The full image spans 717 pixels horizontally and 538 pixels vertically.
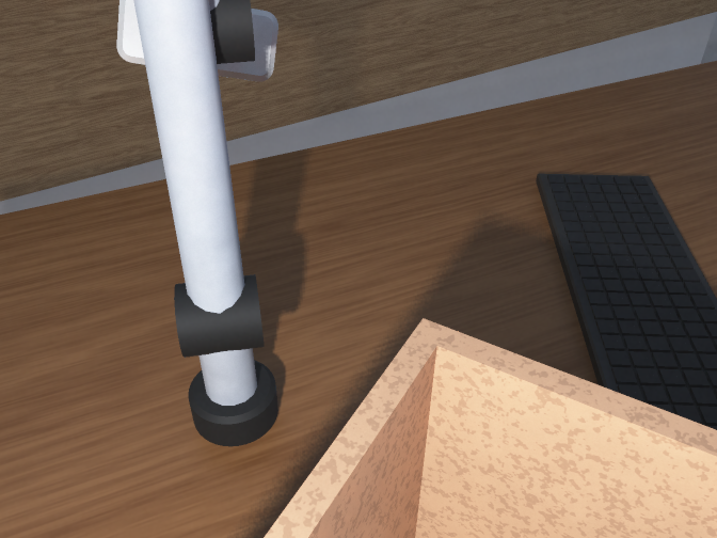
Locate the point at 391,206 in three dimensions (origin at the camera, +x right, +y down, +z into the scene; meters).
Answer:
(0.037, -0.072, 0.783)

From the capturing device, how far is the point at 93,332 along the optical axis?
62.0cm

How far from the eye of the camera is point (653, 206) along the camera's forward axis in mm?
756

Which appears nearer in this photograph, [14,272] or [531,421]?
[531,421]

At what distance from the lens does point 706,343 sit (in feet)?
1.95

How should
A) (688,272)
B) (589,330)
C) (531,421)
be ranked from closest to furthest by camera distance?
1. (531,421)
2. (589,330)
3. (688,272)

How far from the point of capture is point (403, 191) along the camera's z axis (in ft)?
2.65

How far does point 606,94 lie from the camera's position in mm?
1015

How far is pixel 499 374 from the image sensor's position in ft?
0.97

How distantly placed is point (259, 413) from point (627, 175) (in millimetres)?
540

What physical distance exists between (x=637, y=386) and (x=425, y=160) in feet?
1.35

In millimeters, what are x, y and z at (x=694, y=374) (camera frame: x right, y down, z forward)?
(274, 86, 566)

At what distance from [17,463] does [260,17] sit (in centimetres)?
39.9

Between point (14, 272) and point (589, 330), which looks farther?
point (14, 272)

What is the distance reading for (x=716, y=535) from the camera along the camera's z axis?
11.16 inches

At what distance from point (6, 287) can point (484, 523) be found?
53.0cm

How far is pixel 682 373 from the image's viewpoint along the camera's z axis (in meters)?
0.57

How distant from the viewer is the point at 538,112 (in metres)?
0.97

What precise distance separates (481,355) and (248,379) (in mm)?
250

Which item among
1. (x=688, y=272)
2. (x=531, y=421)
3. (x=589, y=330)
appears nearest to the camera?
(x=531, y=421)

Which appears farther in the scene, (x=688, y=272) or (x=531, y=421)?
(x=688, y=272)

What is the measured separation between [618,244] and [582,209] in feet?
0.22

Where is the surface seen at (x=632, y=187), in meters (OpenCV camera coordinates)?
(0.312, -0.093, 0.786)
